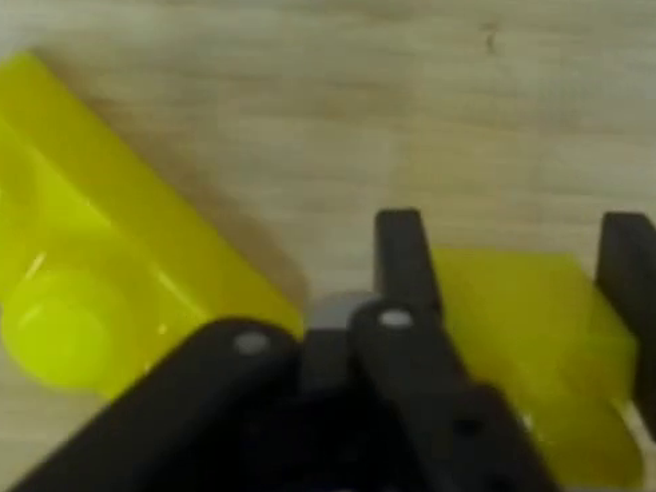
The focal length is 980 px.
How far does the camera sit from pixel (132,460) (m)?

Roughly 0.10 meters.

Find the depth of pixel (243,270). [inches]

9 inches or so.

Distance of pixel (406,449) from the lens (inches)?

The depth is 4 inches.

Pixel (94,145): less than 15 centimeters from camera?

No

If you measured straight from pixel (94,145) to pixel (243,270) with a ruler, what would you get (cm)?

About 5 centimeters, straight-line.

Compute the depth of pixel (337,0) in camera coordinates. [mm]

215 millimeters, roughly.

